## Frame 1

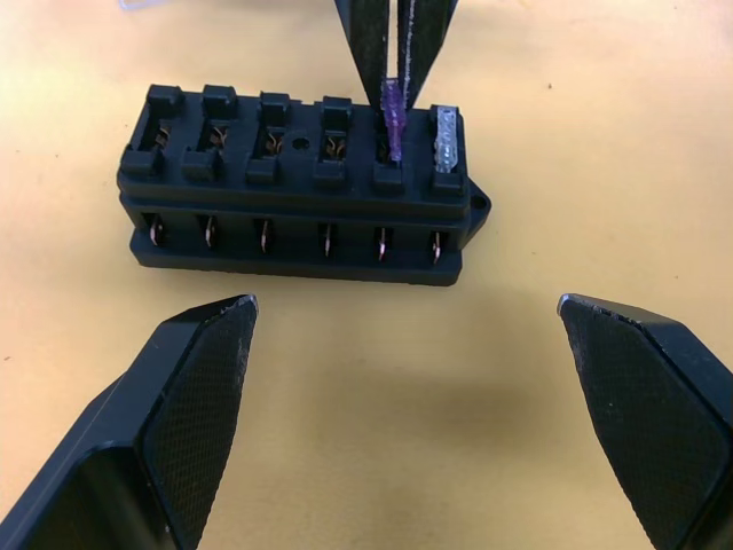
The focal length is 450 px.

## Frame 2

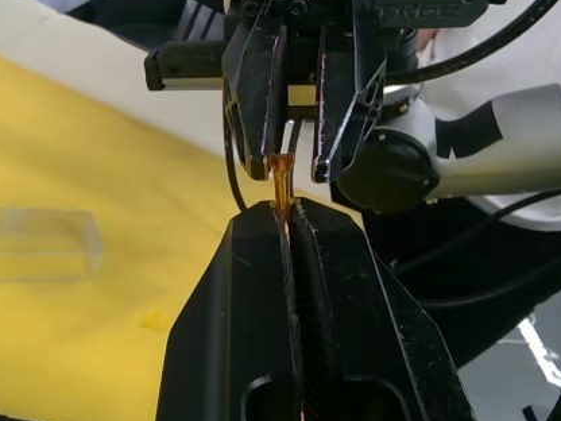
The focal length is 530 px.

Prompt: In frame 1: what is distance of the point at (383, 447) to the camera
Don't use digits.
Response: one hundred seven millimetres

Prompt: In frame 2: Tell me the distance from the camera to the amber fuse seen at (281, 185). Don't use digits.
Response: ninety-seven millimetres

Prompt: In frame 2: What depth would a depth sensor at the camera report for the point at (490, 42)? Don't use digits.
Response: two hundred twenty-five millimetres

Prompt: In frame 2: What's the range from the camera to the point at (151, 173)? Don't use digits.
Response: four hundred twenty-one millimetres

